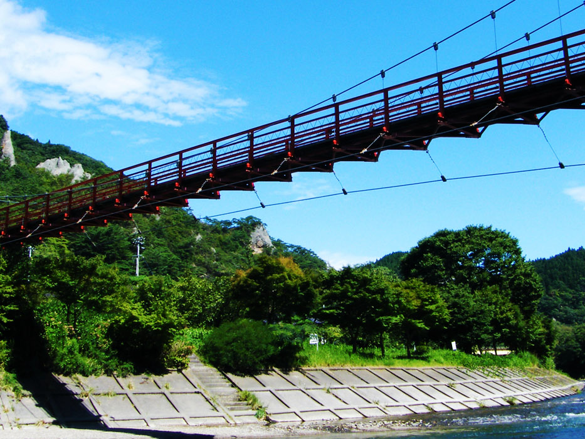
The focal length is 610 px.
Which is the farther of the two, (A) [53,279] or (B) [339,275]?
(B) [339,275]

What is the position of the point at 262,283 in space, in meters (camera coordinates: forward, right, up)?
(44.24, -2.11, -4.61)

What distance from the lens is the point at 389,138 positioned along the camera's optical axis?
19.1 m

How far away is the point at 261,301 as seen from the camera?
44307 millimetres

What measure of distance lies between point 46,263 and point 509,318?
46.7 m

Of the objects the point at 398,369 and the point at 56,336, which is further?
the point at 398,369

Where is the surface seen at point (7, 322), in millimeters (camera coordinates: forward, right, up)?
(27666, -12357, -4500)

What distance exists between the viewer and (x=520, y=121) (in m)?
17.2

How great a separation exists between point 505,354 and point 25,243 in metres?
50.8

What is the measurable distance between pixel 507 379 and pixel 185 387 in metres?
30.9

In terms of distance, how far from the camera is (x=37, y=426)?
22.9 m

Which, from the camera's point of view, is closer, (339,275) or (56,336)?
(56,336)

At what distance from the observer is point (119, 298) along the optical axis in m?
29.9

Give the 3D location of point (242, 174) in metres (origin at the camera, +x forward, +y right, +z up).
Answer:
(22.64, -1.82, 1.65)

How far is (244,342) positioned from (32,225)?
39.6 ft

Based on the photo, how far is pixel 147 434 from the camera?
76.7 feet

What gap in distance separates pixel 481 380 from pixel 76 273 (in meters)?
31.1

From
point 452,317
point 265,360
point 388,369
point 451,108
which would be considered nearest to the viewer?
point 451,108

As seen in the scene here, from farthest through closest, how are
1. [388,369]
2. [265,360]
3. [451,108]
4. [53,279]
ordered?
[388,369]
[265,360]
[53,279]
[451,108]

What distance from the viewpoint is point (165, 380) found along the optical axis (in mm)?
29716

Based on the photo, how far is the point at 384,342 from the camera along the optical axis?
168 ft

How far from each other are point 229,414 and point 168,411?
8.81 ft

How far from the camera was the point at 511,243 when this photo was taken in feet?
240
